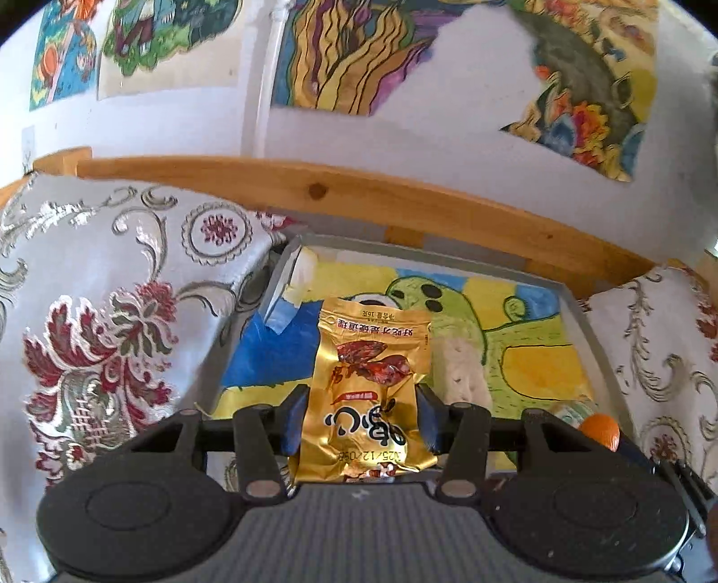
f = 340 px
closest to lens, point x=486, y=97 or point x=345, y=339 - point x=345, y=339
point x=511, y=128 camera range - 354mm
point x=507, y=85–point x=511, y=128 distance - 60mm
